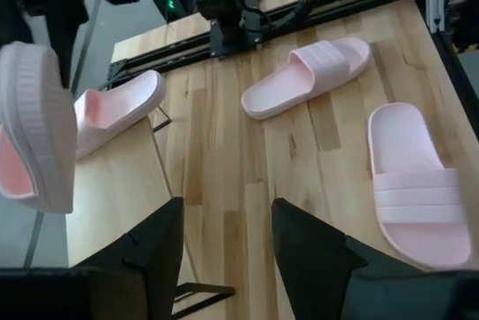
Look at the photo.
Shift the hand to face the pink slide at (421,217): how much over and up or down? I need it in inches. Approximately 10.9 inches right and 5.6 inches down.
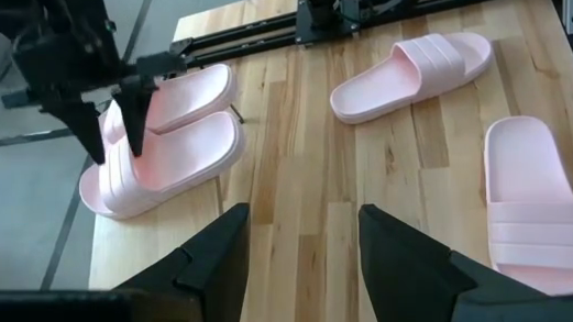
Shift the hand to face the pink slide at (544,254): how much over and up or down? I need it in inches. Approximately 10.9 inches right and 6.6 inches down.
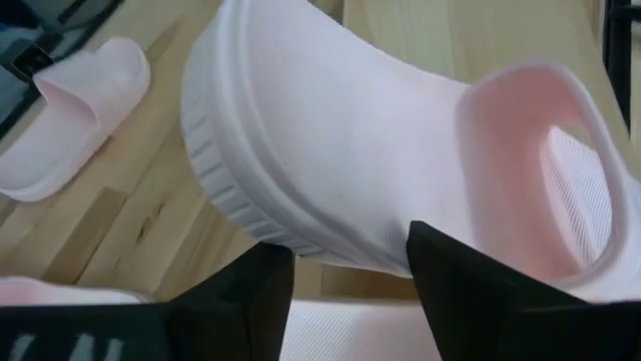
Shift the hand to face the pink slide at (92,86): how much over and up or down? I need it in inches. Approximately 11.8 inches left and 1.1 inches up.
